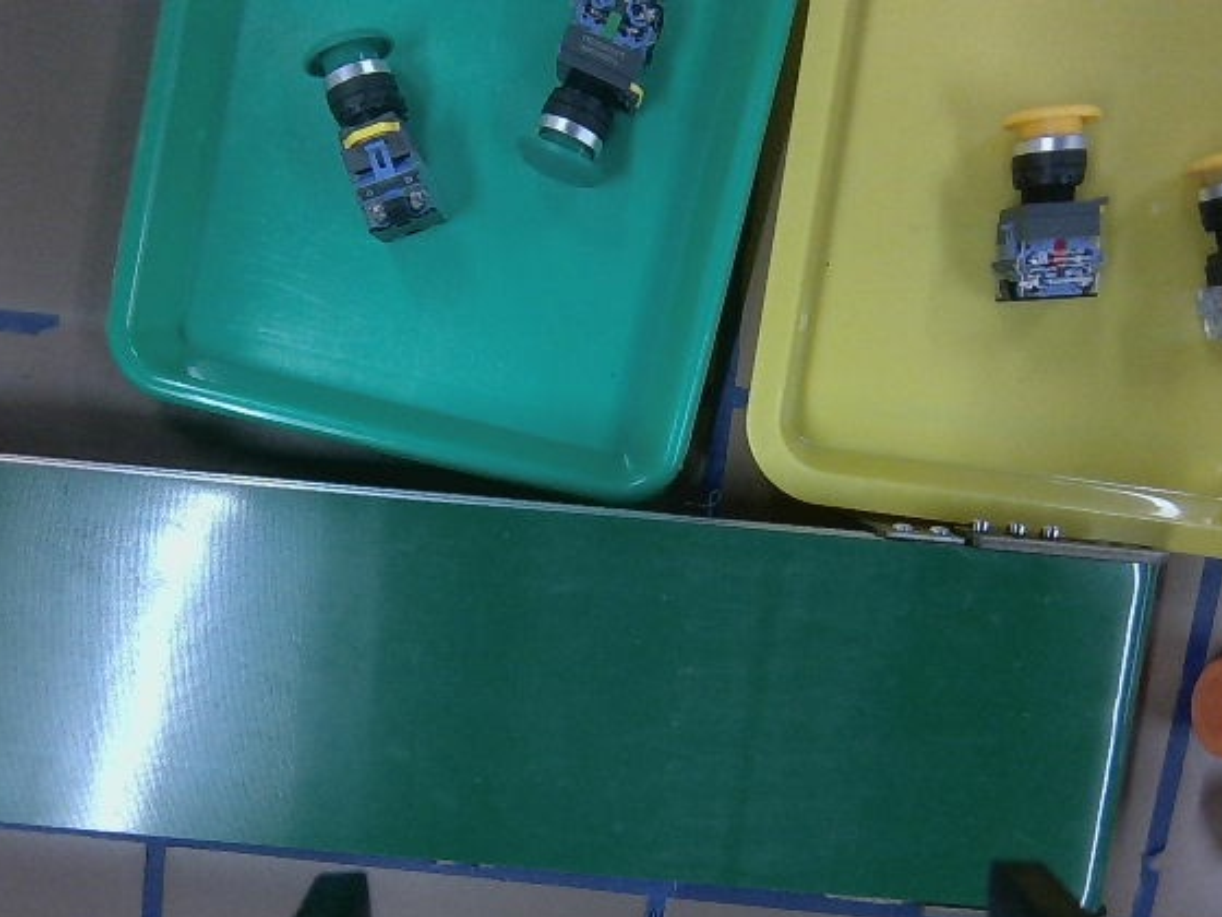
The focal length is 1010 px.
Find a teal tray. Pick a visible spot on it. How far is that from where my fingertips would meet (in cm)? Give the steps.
Where the fingertips would meet: at (672, 889), depth ≈ 16.0 cm
Teal tray: at (529, 339), depth ≈ 45.4 cm
Ahead = object depth − fingertip depth = 45.4 − 16.0 = 29.4 cm
Right of the fingertips ≈ -4.3 cm
Down from the fingertips ≈ -14.0 cm
Total distance = √(ahead² + right² + down²) = √(29.4² + (-4.3)² + (-14.0)²) = 32.8 cm
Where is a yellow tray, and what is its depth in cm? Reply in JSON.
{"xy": [911, 394], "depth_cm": 45.7}
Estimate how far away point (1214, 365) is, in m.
0.457
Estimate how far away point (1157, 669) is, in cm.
47.6
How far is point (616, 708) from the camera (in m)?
0.407
